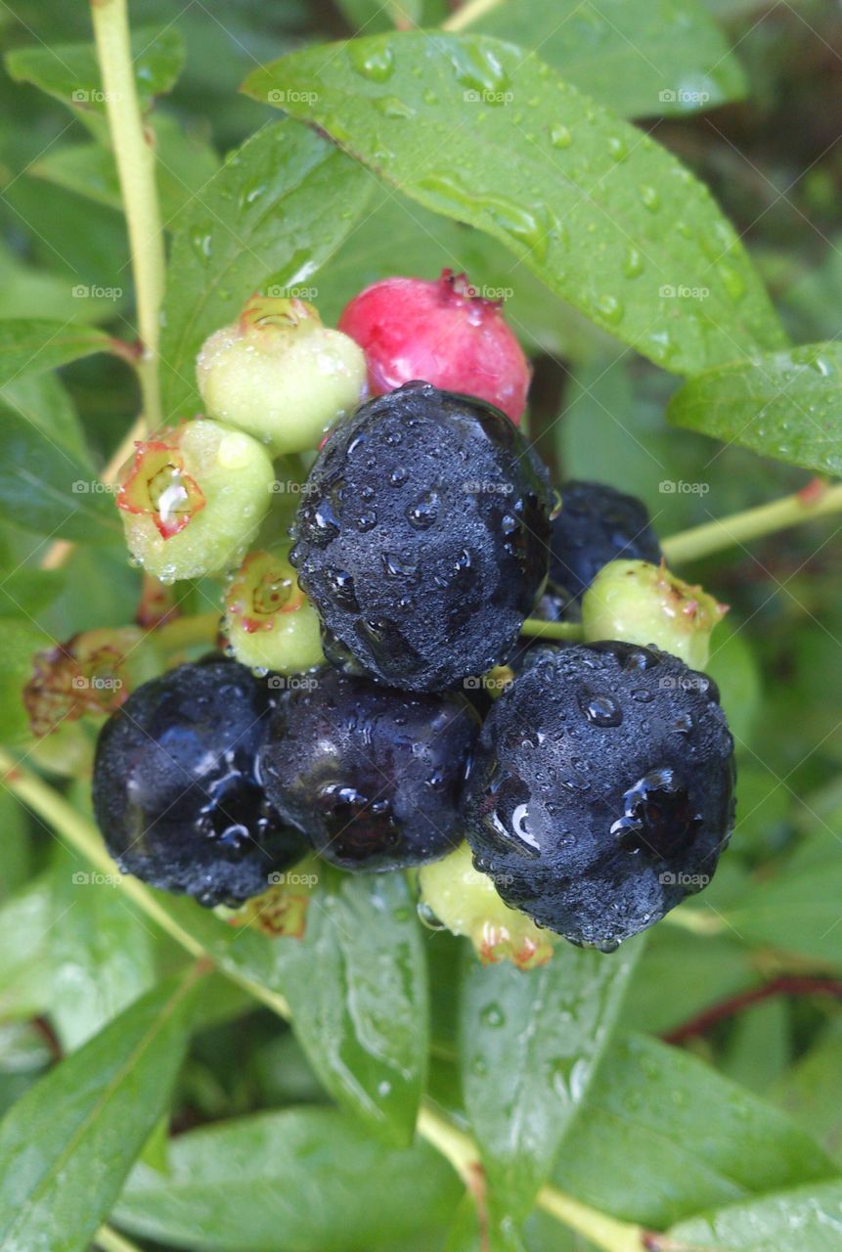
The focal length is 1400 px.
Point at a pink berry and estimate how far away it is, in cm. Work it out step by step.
Location: (439, 339)
Opposite edges: (347, 304), (527, 375)
Size in the image = √((527 − 347)² + (375 − 304)²) = 193 px
Actual size ≈ 1.0 cm
Depth = focal length × actual size / size in the image = 1400 × 1.0 / 193 = 7.3 cm
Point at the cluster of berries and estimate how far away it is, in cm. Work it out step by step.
Location: (415, 643)
Opposite edges: (209, 342), (614, 943)
Size in the image = √((614 − 209)² + (943 − 342)²) = 725 px
Actual size ≈ 3.6 cm
Depth = focal length × actual size / size in the image = 1400 × 3.6 / 725 = 7.0 cm
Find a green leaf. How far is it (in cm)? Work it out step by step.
Location: (567, 172)
Opposite edges: (316, 48), (780, 334)
Size in the image = √((780 − 316)² + (334 − 48)²) = 545 px
Actual size ≈ 3.0 cm
Depth = focal length × actual size / size in the image = 1400 × 3.0 / 545 = 7.7 cm
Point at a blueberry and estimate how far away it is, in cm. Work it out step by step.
Location: (425, 536)
Opposite edges: (418, 689), (428, 385)
Size in the image = √((428 − 418)² + (689 − 385)²) = 304 px
Actual size ≈ 1.4 cm
Depth = focal length × actual size / size in the image = 1400 × 1.4 / 304 = 6.4 cm
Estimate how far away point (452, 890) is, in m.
0.073
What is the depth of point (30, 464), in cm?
8.7
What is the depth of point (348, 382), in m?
0.071
